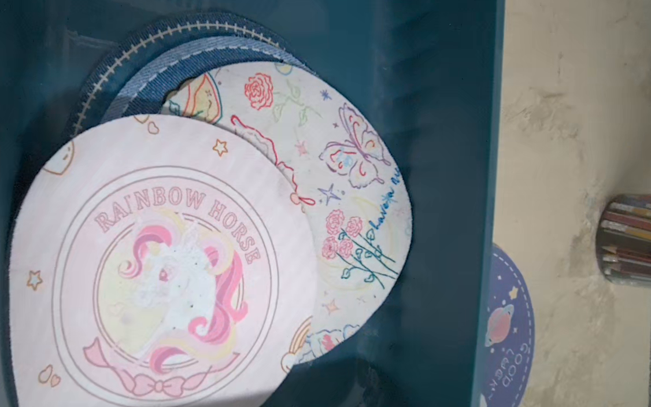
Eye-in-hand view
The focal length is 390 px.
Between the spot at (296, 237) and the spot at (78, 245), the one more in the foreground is the spot at (78, 245).
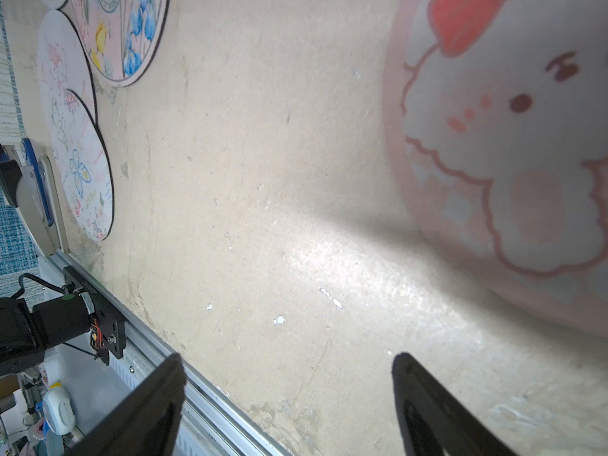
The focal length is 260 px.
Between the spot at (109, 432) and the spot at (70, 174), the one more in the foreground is the spot at (109, 432).
